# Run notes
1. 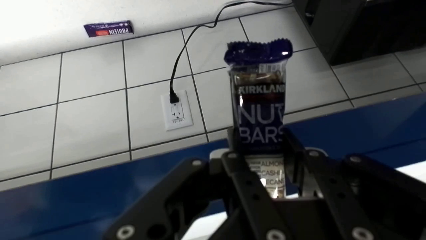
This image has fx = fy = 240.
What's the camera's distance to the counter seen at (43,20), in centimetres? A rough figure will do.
Around 70 centimetres.
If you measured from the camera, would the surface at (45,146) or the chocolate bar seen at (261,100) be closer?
The chocolate bar seen at (261,100) is nearer.
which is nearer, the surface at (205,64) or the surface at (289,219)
The closer one is the surface at (289,219).
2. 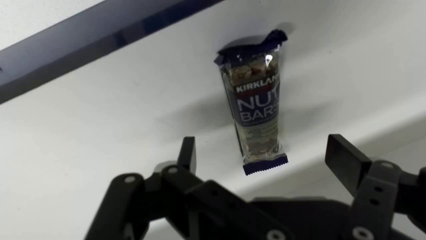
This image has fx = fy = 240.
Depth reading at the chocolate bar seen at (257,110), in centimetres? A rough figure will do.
17 centimetres or so.
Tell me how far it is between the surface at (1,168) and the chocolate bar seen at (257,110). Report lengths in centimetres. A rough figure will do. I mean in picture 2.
Around 18 centimetres.
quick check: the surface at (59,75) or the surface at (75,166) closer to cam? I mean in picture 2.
Looks like the surface at (59,75).
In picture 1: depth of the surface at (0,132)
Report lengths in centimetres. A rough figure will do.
67 centimetres or so.
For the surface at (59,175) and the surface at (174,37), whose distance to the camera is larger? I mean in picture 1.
It's the surface at (174,37).
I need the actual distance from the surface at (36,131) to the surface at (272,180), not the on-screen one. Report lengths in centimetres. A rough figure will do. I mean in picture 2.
I get 26 centimetres.
